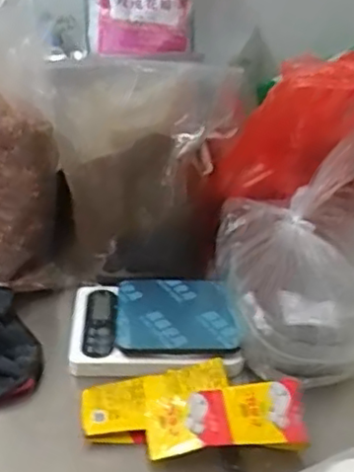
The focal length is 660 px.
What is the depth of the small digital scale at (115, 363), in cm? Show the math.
Opposite edges: (67, 354), (242, 354)
Real size ≈ 18.3 cm
Apparent size = 242 - 67 = 175 px
Distance from the camera = focal length * real size / apparent size = 660 * 18.3 / 175 = 69.0 cm
